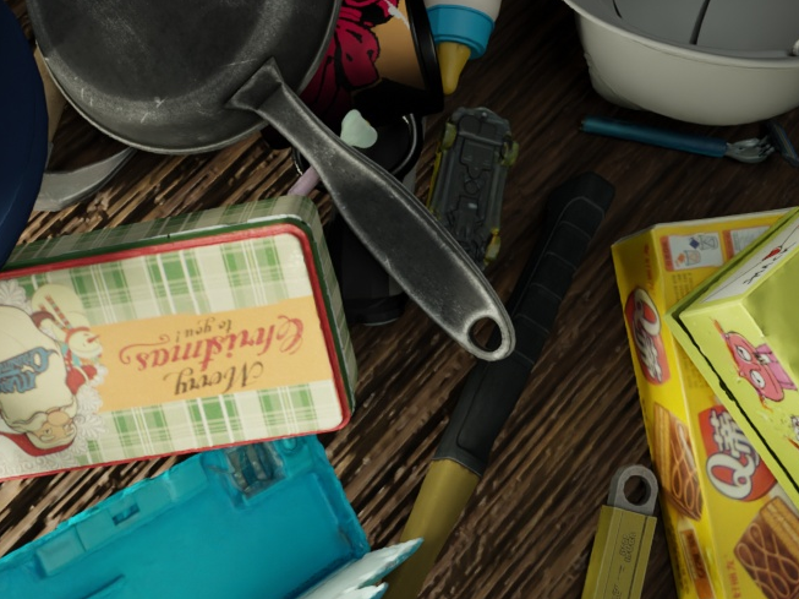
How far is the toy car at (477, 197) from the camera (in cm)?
68.0
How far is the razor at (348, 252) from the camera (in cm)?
65.7
